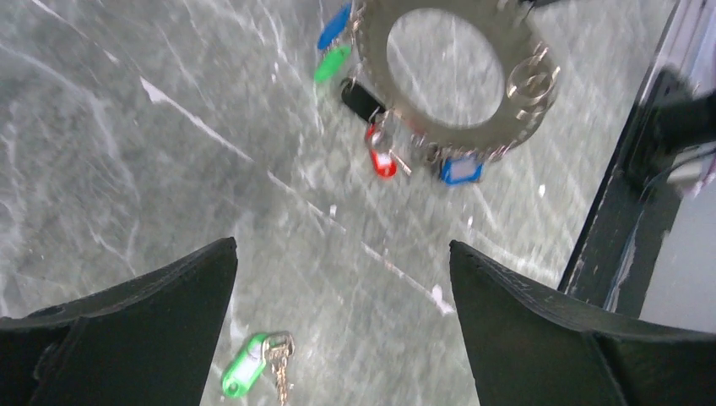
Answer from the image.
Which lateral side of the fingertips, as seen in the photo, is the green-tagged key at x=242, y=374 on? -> left
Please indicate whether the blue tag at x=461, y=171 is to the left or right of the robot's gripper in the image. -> right
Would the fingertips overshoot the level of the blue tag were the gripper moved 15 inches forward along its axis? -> yes
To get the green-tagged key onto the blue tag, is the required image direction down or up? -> up
